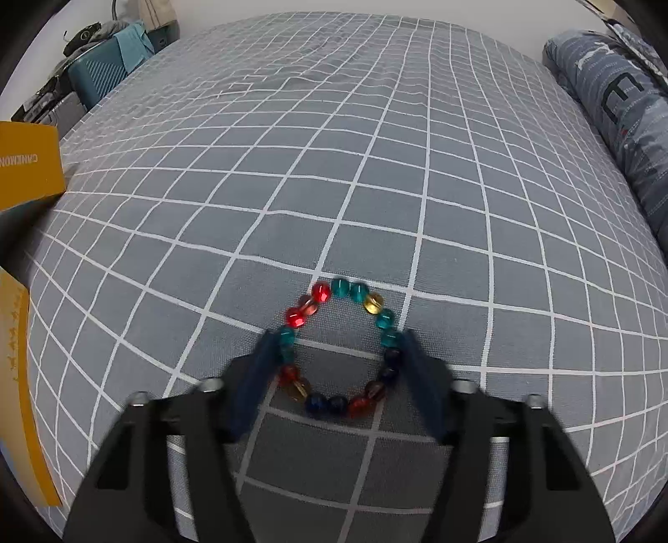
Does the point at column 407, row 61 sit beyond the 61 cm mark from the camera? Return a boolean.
false

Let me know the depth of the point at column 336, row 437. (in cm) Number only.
9.3

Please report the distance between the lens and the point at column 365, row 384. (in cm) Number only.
10.6

